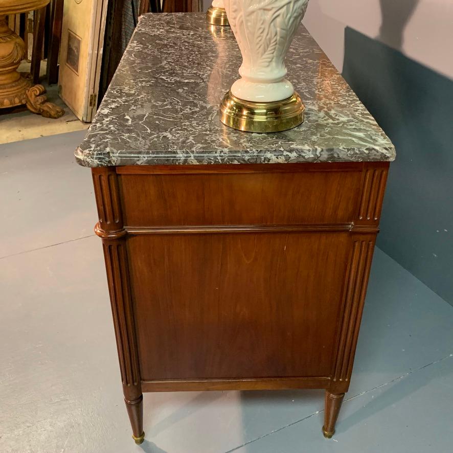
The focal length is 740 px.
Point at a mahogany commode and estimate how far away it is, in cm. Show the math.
Pixel: (232, 222)
Edge pixels: (192, 17), (327, 434)
Apparent span = sqrt((327 - 192)^2 + (434 - 17)^2) = 438 px
Physical span: about 81.7 cm
Depth = focal length * physical span / apparent span = 740 * 81.7 / 438 = 138.0 cm
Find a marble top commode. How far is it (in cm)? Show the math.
Pixel: (195, 90)
Edge pixels: (106, 95), (374, 120)
Apparent span = sqrt((374 - 106)^2 + (120 - 95)^2) = 269 px
Physical span: about 50.5 cm
Depth = focal length * physical span / apparent span = 740 * 50.5 / 269 = 138.9 cm
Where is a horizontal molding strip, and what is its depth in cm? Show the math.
Pixel: (249, 229)
Edge pixels: (127, 229), (376, 227)
Apparent span = sqrt((376 - 127)^2 + (229 - 227)^2) = 249 px
Physical span: about 44.7 cm
Depth = focal length * physical span / apparent span = 740 * 44.7 / 249 = 132.8 cm
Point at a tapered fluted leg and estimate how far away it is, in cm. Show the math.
Pixel: (120, 291)
Edge pixels: (104, 168), (139, 443)
Apparent span = sqrt((139 - 104)^2 + (443 - 168)^2) = 277 px
Physical span: about 51.4 cm
Depth = focal length * physical span / apparent span = 740 * 51.4 / 277 = 137.3 cm
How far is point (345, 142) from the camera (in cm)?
126.3
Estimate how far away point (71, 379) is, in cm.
177.6
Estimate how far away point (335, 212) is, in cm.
131.4
